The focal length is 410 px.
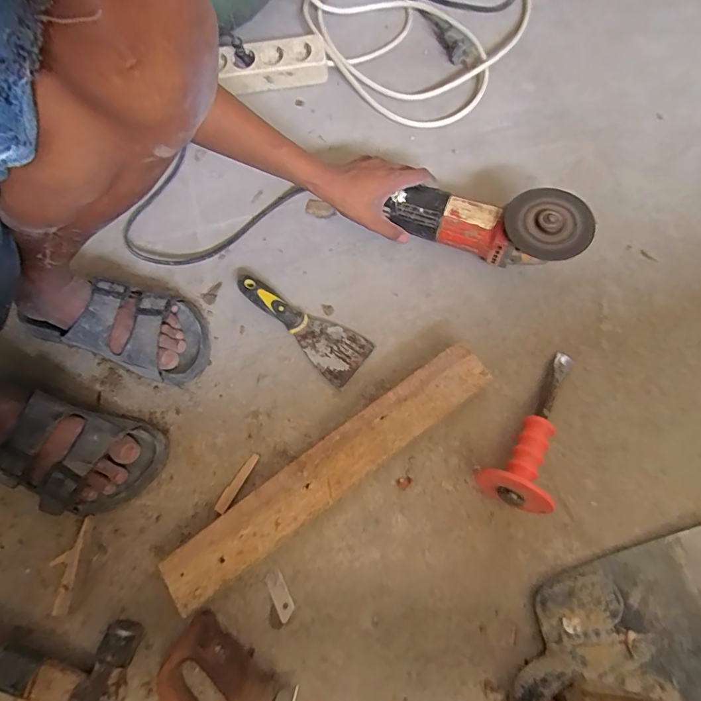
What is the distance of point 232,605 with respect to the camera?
442 millimetres

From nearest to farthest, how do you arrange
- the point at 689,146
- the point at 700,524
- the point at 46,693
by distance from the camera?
1. the point at 46,693
2. the point at 700,524
3. the point at 689,146

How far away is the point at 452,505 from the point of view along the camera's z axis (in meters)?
0.469

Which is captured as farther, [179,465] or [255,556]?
[179,465]

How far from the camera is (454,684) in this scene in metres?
0.416

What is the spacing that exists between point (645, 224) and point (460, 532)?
19.06 inches

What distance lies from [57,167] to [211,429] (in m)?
0.339

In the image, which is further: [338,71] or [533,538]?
[338,71]

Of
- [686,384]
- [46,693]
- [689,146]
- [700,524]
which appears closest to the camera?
[46,693]

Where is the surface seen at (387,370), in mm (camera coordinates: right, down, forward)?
(46, 25, 520)

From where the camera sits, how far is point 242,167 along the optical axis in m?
0.613

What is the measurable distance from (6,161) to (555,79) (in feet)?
2.405

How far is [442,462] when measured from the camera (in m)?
0.485

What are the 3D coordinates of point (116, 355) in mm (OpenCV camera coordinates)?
(-273, 6, 483)

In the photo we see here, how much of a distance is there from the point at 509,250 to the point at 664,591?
0.403m

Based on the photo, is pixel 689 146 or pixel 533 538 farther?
pixel 689 146

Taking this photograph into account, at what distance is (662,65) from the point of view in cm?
64.4

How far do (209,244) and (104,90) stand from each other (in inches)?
16.32

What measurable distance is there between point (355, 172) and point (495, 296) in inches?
9.43

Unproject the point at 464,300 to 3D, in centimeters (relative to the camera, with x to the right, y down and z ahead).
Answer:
(15.0, -6.6, 54.3)

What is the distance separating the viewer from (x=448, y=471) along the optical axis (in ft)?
1.578

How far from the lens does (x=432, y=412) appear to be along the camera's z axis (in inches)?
18.25

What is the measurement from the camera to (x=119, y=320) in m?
0.493
